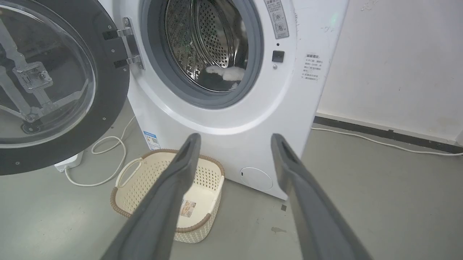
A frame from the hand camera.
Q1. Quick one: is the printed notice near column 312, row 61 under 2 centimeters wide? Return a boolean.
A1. False

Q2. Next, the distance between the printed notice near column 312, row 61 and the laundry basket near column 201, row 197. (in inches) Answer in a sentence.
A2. Measured point to point, the printed notice near column 312, row 61 and the laundry basket near column 201, row 197 are 21.5 inches apart.

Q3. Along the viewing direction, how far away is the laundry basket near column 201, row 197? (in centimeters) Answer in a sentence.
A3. The distance between the lens and the laundry basket near column 201, row 197 is 63.4 centimeters.

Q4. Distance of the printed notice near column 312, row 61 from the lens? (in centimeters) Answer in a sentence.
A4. The printed notice near column 312, row 61 lies at roughly 32.0 centimeters from the camera.

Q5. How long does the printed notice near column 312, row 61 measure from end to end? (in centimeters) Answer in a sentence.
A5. Lengthwise, the printed notice near column 312, row 61 comes in at around 4.7 centimeters.

